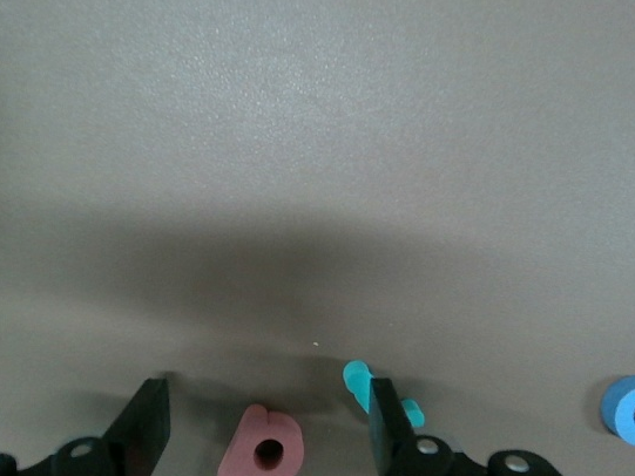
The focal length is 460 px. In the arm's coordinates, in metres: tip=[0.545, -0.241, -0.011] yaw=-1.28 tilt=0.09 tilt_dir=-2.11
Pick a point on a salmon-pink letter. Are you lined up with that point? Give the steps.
Salmon-pink letter: pixel (263, 451)
Where the gripper would land: (268, 397)
Offset right in the image ~ -0.003 m
Offset up in the image ~ -0.020 m
Image right, in the arm's axes = (cos(yaw), sin(yaw)) = (cos(-1.28), sin(-1.28)) = (0.287, -0.958)
Image up, in the arm's axes = (-sin(yaw), cos(yaw)) = (0.958, 0.287)
Move = offset right * image right + offset up * image up = -0.003 * (0.287, -0.958) + (-0.020) * (0.958, 0.287) = (-0.020, -0.003) m
Target = tip + move = (0.545, -0.241) + (-0.020, -0.003) = (0.525, -0.244) m
Length of the move = sqrt((-0.020)**2 + (-0.003)**2) = 0.02022 m
Lined up (within 0.02 m)? 0.02022 >= 0.02, so no
